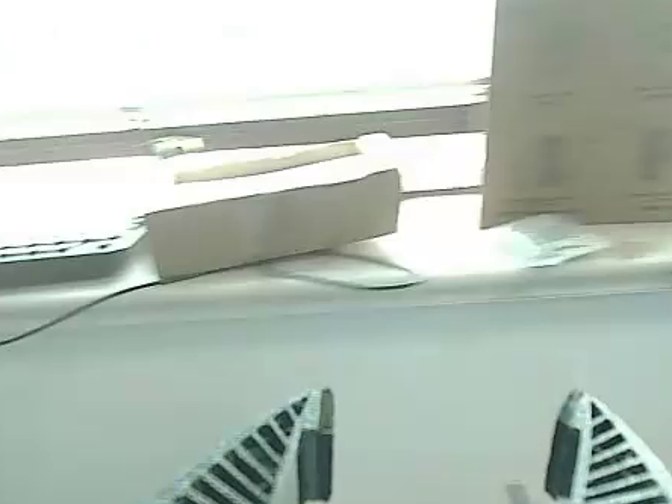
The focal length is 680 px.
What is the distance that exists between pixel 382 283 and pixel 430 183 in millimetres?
182

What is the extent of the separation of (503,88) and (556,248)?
111 millimetres

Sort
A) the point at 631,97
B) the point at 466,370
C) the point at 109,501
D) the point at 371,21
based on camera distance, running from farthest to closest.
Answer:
the point at 371,21, the point at 109,501, the point at 466,370, the point at 631,97

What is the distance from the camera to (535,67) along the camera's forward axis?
0.43 metres

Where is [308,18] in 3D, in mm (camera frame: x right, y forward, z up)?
(-31, 802, 267)

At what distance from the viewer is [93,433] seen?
0.54 m

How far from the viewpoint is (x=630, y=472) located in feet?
0.32

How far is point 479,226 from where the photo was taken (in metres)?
0.49

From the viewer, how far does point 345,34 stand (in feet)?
2.65

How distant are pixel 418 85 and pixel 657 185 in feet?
1.37

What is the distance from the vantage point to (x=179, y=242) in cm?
45.6

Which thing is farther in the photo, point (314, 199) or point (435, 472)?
point (435, 472)

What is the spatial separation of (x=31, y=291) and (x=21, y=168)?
0.34 meters

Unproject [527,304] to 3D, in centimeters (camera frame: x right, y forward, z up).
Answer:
(13.6, 47.6, -3.8)

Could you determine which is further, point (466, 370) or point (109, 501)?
point (109, 501)

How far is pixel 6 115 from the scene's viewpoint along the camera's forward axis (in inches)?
34.13

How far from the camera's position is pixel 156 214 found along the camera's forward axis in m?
0.44

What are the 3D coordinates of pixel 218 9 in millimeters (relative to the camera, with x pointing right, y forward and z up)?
(-132, 802, 275)

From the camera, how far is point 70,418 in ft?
1.74

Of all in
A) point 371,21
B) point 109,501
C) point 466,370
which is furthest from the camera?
point 371,21

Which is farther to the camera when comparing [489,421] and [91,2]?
[91,2]

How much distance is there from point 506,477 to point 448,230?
20.9 centimetres

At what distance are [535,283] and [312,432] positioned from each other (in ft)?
1.17
